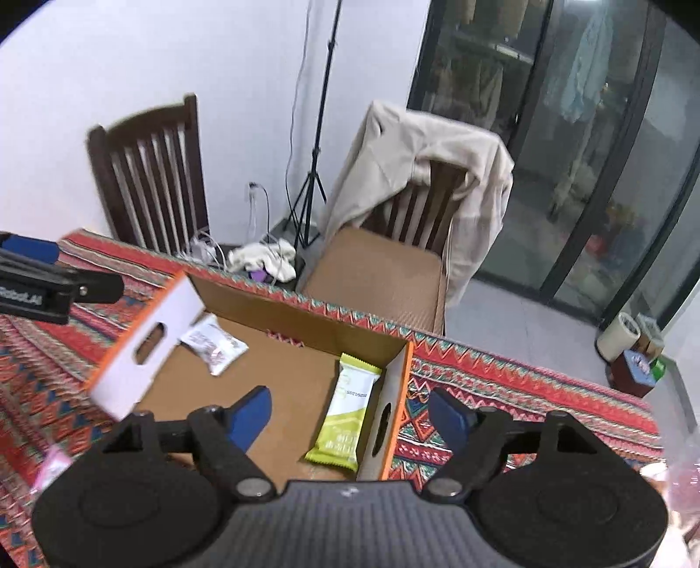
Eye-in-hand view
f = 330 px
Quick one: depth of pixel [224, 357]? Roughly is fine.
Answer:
401 mm
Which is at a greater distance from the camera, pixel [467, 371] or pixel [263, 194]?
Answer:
pixel [263, 194]
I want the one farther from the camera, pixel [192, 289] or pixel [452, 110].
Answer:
pixel [452, 110]
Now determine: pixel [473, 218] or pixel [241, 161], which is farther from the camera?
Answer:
pixel [241, 161]
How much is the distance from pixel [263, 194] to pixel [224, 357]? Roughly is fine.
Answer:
1282 mm
